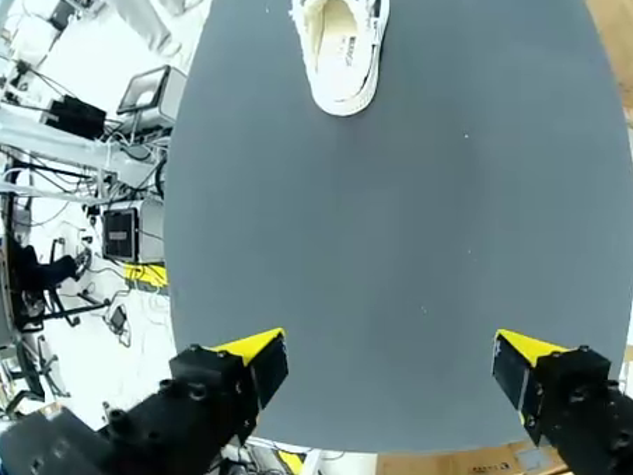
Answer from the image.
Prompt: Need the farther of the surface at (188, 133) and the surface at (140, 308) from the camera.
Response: surface at (140, 308)

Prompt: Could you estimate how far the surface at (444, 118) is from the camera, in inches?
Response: 11.9

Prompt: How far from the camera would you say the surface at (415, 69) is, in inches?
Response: 12.2

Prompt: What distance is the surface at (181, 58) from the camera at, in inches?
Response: 53.2

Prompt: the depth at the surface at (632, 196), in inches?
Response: 9.1

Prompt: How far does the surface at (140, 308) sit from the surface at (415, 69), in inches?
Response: 66.8

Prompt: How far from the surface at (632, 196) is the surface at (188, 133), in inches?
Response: 26.1

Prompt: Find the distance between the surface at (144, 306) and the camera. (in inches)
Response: 55.4

